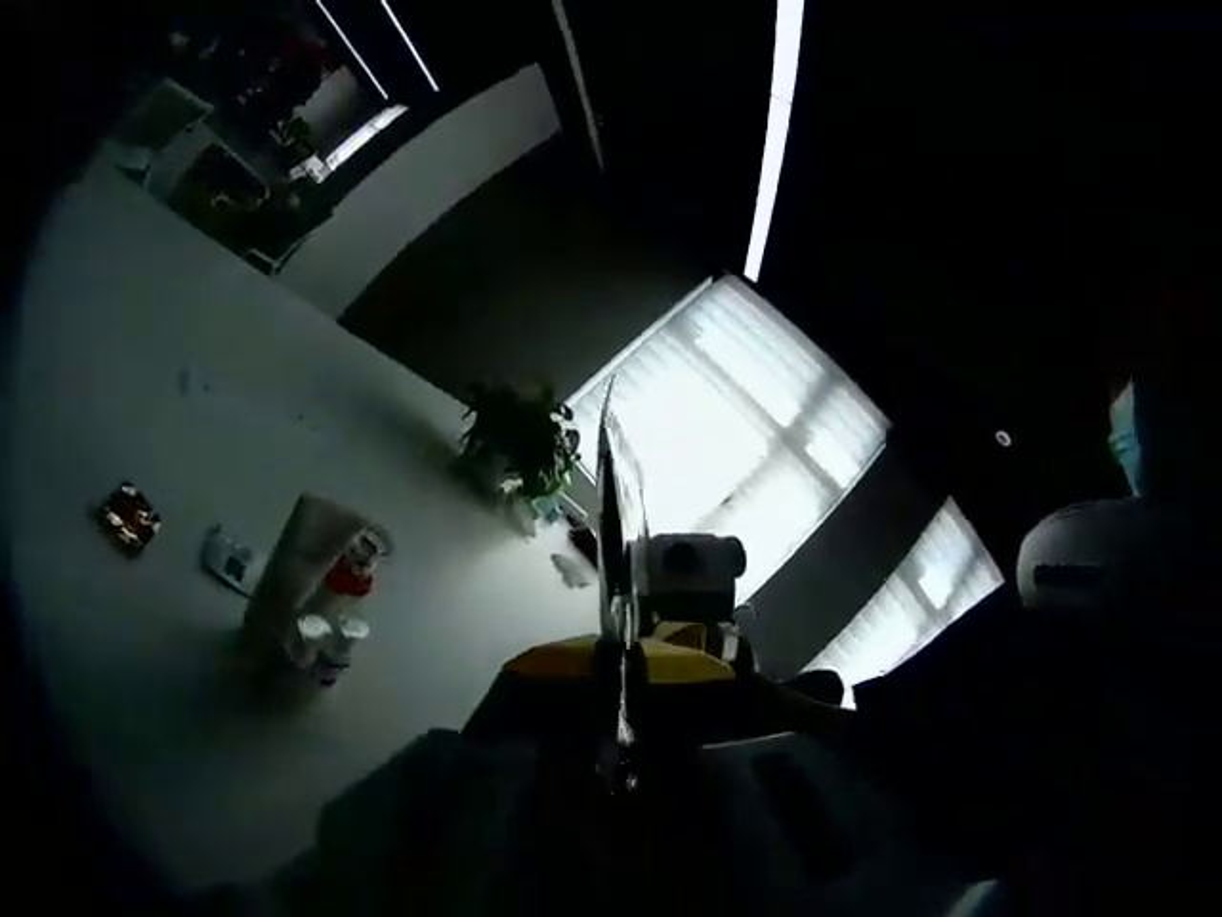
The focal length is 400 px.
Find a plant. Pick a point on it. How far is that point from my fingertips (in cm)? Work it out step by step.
Where the fingertips would meet: pixel (610, 614), depth ~ 12.4 cm
Plant: pixel (524, 430), depth ~ 109.7 cm
Ahead = object depth - fingertip depth = 109.7 - 12.4 = 97.3 cm
Right of the fingertips ~ -26.0 cm
Down from the fingertips ~ -12.9 cm
Distance = sqrt(ahead**2 + right**2 + down**2) = sqrt(97.3**2 + (-26.0)**2 + (-12.9)**2) = 101.5 cm
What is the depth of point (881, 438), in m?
2.368
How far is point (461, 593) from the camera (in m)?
0.608
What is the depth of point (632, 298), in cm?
276.5
